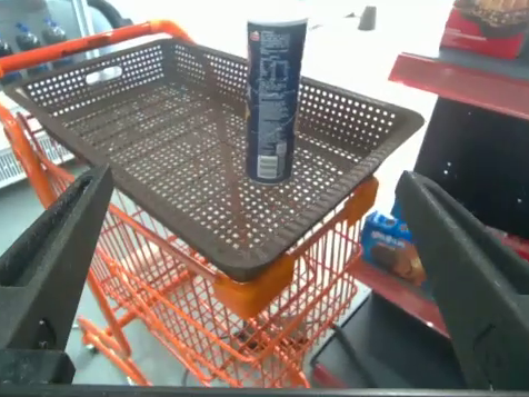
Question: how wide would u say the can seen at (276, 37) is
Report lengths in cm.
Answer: 5.8 centimeters

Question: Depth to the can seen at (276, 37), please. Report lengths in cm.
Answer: 37.1 centimeters

